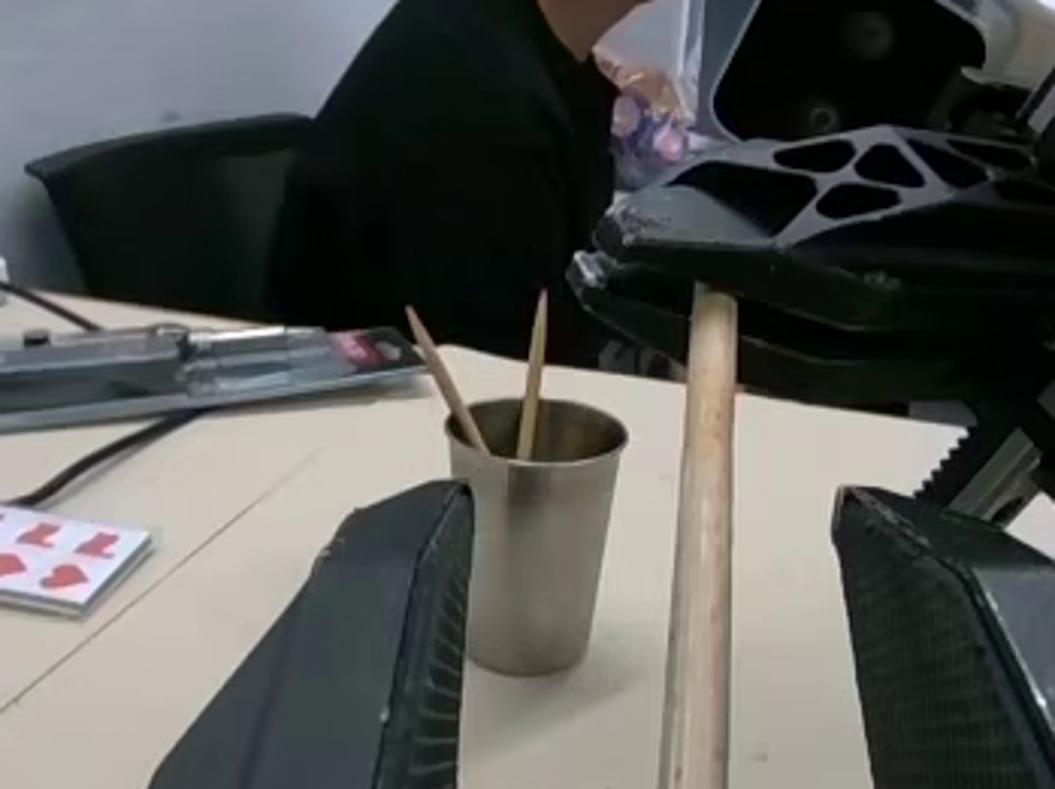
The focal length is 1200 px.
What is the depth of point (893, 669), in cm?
8.7
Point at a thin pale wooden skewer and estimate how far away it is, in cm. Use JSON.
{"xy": [530, 409], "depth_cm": 44.3}
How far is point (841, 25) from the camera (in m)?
0.201
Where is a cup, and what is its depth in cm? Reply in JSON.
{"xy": [545, 509], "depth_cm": 41.0}
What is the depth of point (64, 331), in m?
0.745
